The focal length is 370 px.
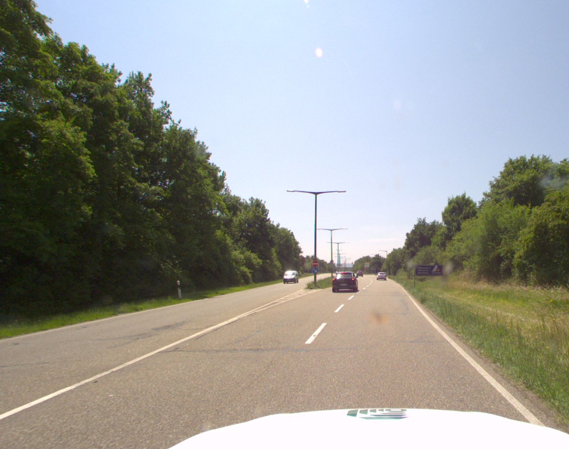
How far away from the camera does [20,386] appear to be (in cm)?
603

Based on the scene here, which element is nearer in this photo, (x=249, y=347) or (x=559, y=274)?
(x=249, y=347)

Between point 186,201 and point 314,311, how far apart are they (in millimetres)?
19764

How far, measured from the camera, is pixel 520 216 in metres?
28.7

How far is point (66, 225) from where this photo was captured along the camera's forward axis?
64.6 feet

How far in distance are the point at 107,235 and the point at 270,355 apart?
17.6 metres

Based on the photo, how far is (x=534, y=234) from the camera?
23.4 meters

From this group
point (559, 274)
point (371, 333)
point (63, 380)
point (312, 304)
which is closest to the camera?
point (63, 380)

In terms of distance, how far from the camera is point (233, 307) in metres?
17.3

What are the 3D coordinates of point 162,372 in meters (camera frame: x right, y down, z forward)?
(-1.85, 2.31, 6.15)

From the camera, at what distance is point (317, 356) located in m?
6.30

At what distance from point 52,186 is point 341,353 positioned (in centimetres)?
1942

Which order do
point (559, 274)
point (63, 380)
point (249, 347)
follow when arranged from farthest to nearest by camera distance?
point (559, 274) → point (249, 347) → point (63, 380)

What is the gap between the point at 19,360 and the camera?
8.18 m

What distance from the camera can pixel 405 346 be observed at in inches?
268

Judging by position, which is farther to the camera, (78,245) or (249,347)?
(78,245)

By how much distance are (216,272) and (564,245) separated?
33539mm

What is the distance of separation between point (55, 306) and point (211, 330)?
42.5ft

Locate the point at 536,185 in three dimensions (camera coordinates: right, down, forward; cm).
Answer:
(2634, -433, 3433)

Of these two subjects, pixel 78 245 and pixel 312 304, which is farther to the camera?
pixel 78 245

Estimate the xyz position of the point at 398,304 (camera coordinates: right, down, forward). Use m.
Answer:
(5.23, 3.59, 15.98)

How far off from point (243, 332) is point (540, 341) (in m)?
7.03

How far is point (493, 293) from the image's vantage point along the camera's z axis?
1817 centimetres
